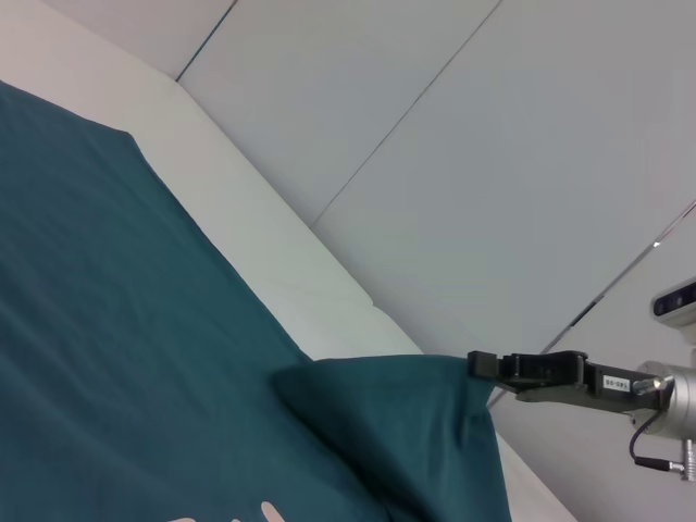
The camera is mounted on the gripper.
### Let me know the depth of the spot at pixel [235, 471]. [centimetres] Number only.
36.9

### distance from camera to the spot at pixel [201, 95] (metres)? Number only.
1.142

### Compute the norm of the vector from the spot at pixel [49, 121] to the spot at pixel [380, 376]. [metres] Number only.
0.371

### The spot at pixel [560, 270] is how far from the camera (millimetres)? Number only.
846

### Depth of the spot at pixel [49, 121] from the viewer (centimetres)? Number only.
59.0

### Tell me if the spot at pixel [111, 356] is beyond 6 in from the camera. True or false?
true

